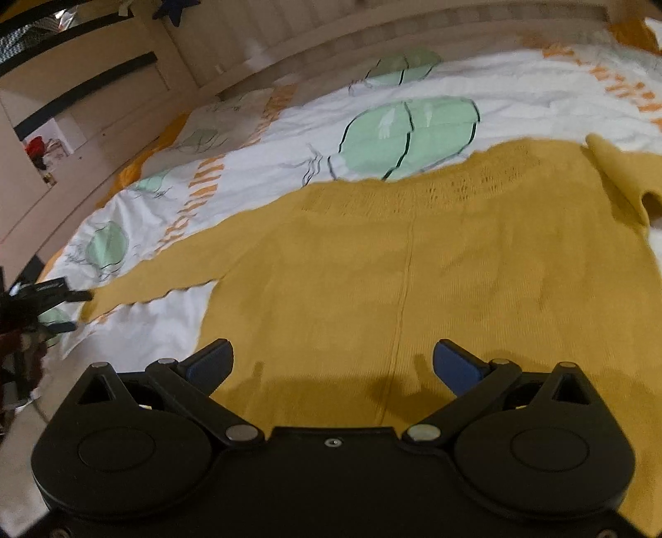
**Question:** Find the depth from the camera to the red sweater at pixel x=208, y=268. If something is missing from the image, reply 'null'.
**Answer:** null

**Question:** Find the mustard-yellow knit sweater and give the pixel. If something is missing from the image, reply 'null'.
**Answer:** x=414, y=265

